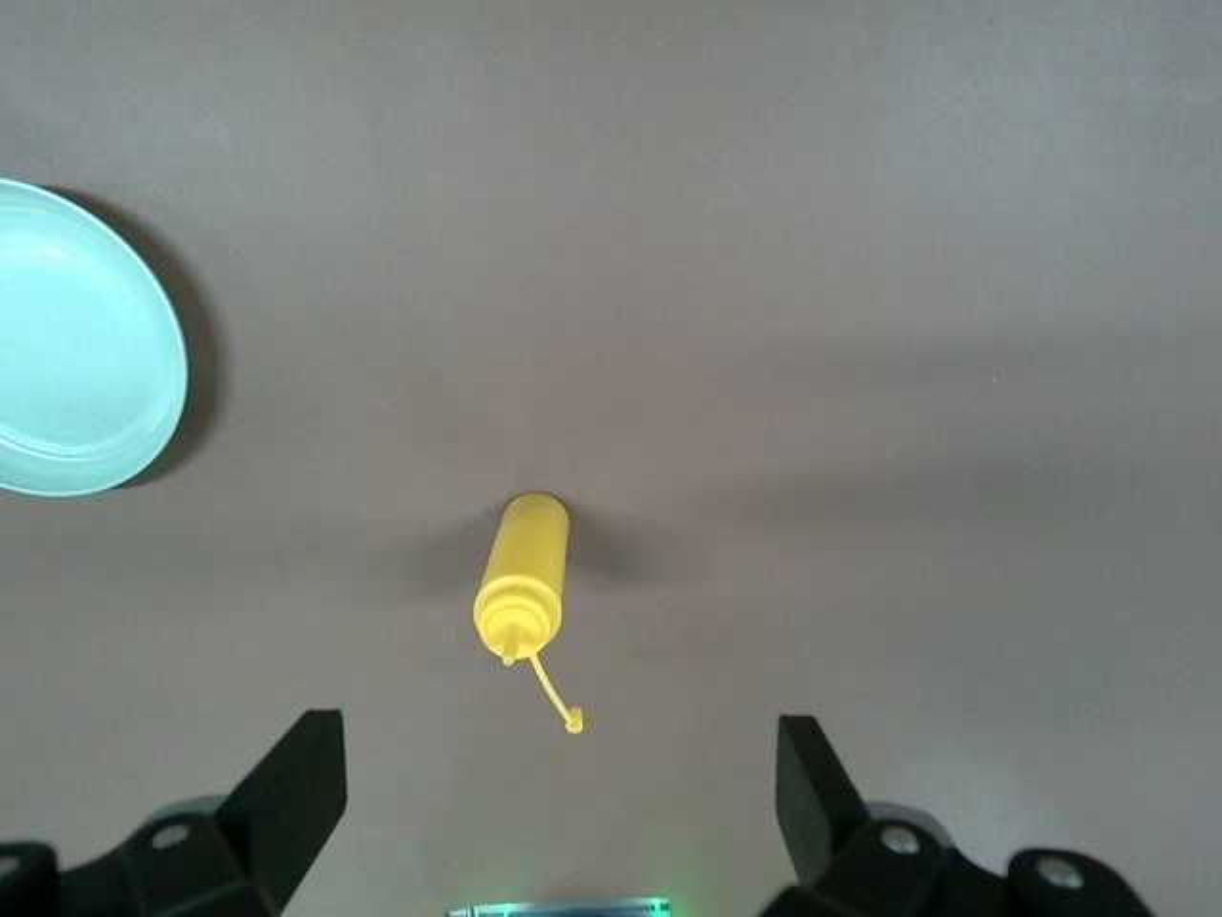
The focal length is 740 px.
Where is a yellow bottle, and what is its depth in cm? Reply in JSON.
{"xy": [520, 597], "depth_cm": 39.1}
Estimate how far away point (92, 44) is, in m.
0.428
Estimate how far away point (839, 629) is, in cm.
56.5
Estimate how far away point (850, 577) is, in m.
0.551
